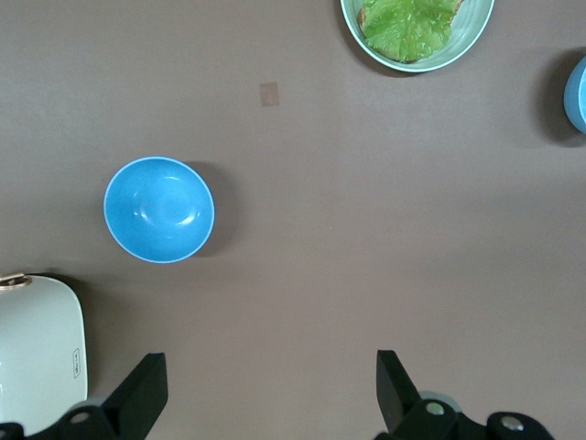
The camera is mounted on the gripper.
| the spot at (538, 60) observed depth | 48.3 cm. |
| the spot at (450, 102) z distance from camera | 48.7 cm. |
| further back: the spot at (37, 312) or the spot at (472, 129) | The spot at (472, 129). |
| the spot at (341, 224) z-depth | 51.4 cm. |
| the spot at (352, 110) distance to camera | 48.2 cm. |
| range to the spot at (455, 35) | 45.8 cm. |
